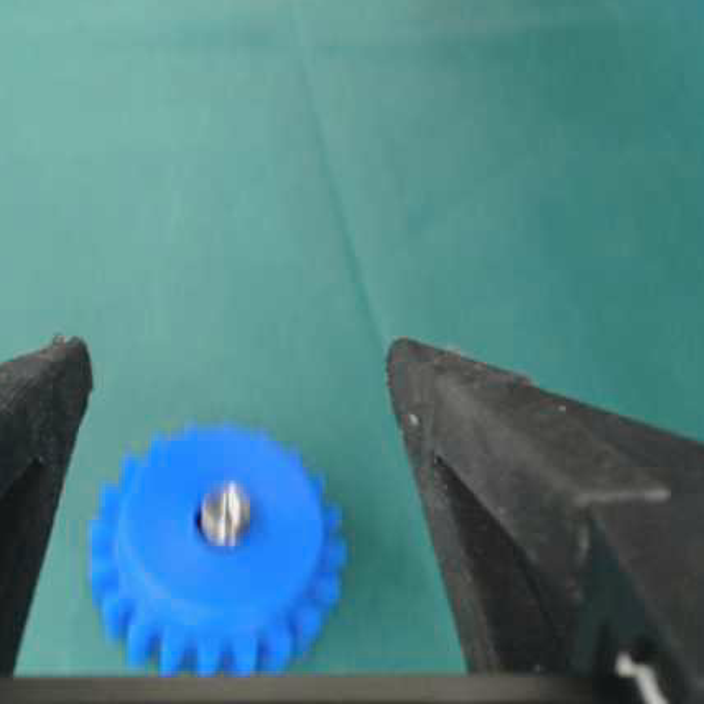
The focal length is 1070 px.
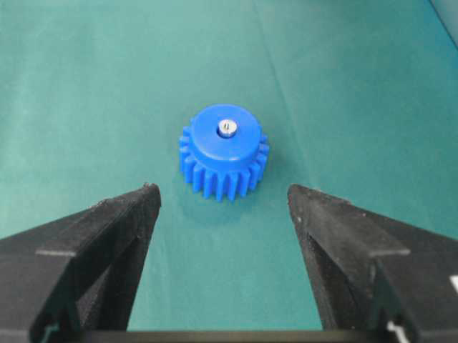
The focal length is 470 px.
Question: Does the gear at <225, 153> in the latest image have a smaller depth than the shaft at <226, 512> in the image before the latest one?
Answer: No

